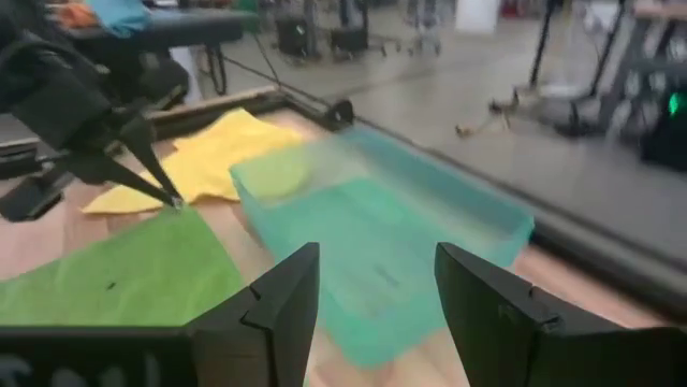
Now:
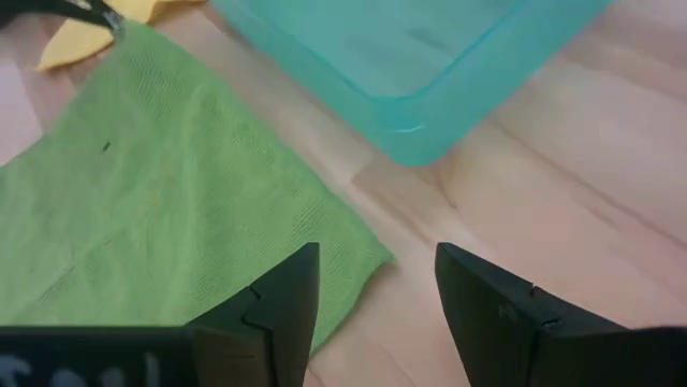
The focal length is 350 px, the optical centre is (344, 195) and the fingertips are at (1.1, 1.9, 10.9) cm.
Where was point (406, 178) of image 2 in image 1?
[355, 375]
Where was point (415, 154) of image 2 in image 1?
[366, 355]
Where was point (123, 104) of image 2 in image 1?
[146, 257]
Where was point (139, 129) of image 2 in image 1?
[148, 280]
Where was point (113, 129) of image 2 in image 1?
[124, 273]
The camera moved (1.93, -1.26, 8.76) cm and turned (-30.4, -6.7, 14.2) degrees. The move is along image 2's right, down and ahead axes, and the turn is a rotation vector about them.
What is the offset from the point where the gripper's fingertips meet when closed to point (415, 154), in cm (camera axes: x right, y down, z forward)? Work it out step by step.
In image 1: (366, 355)
Lens distortion: small
With the camera's turn undone = (366, 355) rotated by (30.4, 6.7, -14.2) degrees = (419, 147)
Parallax in y = 147 - 154 = -7 px, too small to triangulate
Depth ≈ 17.6 cm
Right of the camera = (x - centre x) × depth / focal length = (415 - 344) × 17.6 / 350 = 3.6 cm
Down from the camera = (y - centre y) × depth / focal length = (154 - 195) × 17.6 / 350 = -2.1 cm
Offset = (right, down, depth) - fingertips = (3.6, -2.1, 17.6) - (1.1, 1.9, 10.9) = (2.5, -4.0, 6.7) cm
Between the fingers? no
